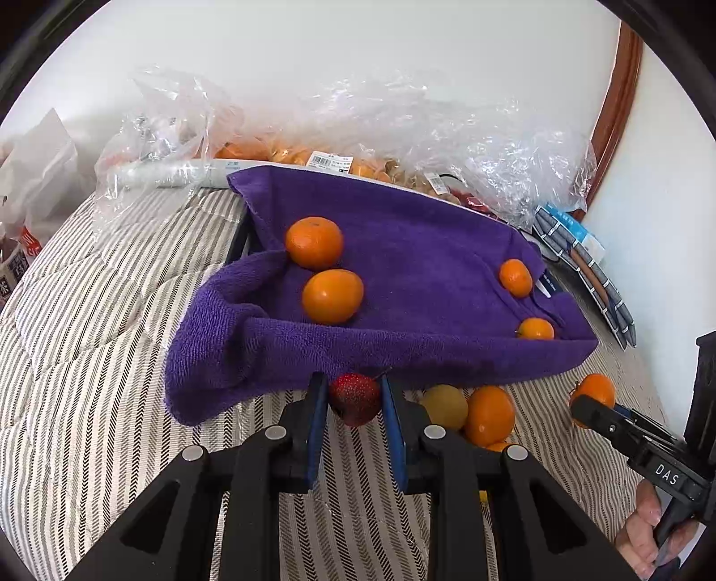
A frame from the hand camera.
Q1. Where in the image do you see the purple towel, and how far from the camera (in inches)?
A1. (403, 277), 8.7 inches

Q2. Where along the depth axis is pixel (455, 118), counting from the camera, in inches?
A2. ~13.3 inches

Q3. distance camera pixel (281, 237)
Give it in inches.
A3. ~7.9 inches

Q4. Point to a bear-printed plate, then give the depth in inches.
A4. no bear-printed plate visible

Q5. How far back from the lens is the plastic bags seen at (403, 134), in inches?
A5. ~13.9 inches

